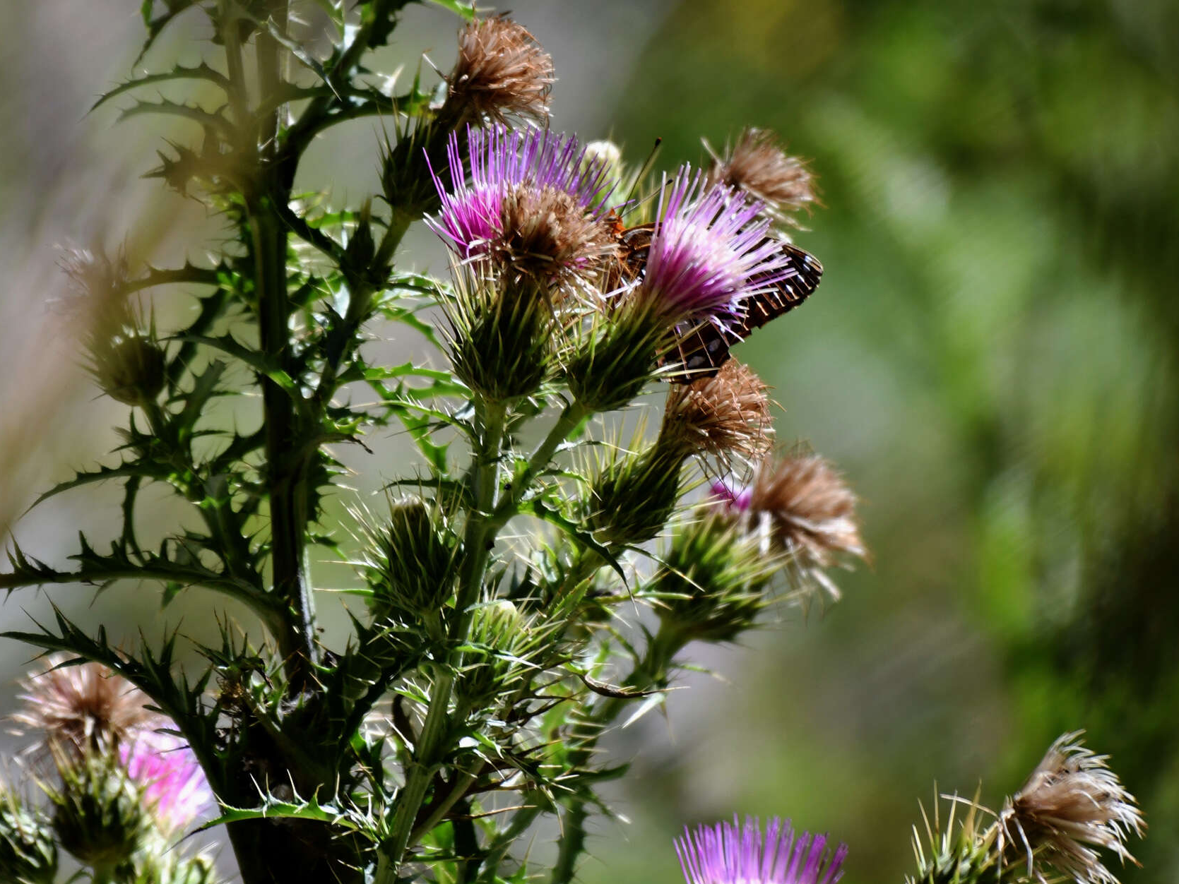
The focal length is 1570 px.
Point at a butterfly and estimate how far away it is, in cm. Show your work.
Position in the image: (706, 332)
Endpoints: (624, 277), (817, 289)
Apparent span = sqrt((817 - 624)**2 + (289 - 277)**2) = 193 px
Physical span ~ 3.3 cm
Depth = focal length * physical span / apparent span = 1570 * 3.3 / 193 = 26.8 cm
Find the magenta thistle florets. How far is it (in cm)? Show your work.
Position in the image: (509, 175)
Endpoints: (427, 219), (599, 159)
Apparent span = sqrt((599 - 427)**2 + (219 - 159)**2) = 182 px
Physical span ~ 2.9 cm
Depth = focal length * physical span / apparent span = 1570 * 2.9 / 182 = 25.0 cm
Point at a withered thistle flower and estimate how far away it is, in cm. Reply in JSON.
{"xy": [1071, 821], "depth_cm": 26.1}
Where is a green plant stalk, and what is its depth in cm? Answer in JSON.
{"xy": [444, 672], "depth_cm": 23.3}
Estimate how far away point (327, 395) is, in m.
0.251
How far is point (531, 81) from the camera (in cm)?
26.1
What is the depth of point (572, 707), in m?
0.280
